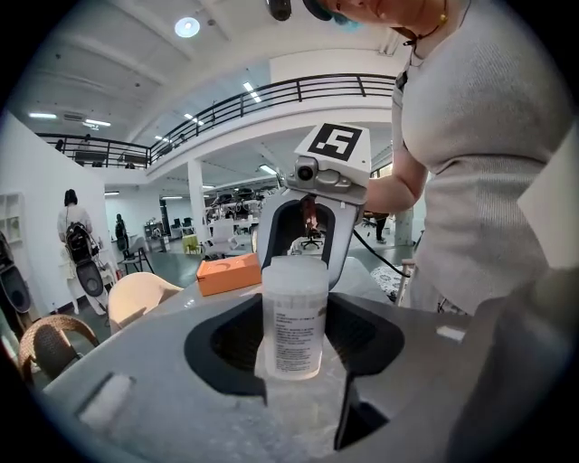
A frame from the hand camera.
- How far back from the lens is the surface at (233, 222)? Give it in feet.
- approximately 8.7 feet
- Measured from the camera, is the surface at (380, 240) farther than the surface at (263, 119)?
- yep
- Camera-to-surface at (363, 113) range? Give it in feet.
- approximately 6.2 feet
- I need the actual distance from the surface at (263, 119) to the surface at (327, 256), not the on-screen one. Give it in feet.
- approximately 9.7 feet
- Say whether the surface at (304, 208) is located less than 0.3 feet from the camera that shot this.
- nope
- How far do you reckon the surface at (363, 113) is from the surface at (233, 222)? Give it in feet.
- approximately 10.7 feet
- What's the straight distance from the surface at (304, 208) over to the surface at (280, 141)? Give it in feet.
- approximately 11.7 feet
- What distance is the surface at (280, 141) from the camera at? Give it in feet.
- approximately 10.0 feet
